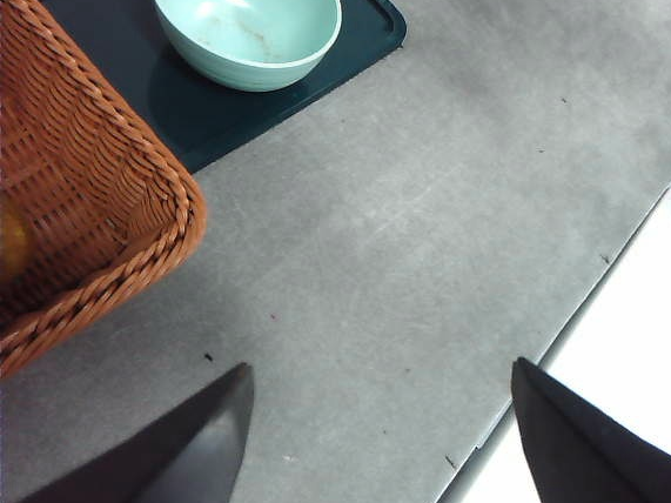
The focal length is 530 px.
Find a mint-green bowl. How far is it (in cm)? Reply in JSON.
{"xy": [246, 18], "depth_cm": 40.0}
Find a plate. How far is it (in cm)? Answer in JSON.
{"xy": [210, 112], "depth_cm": 36.0}
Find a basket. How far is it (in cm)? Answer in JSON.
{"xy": [82, 188], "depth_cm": 30.3}
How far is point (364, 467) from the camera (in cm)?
31.0
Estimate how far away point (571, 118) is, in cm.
49.9
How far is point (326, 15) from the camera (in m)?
0.374
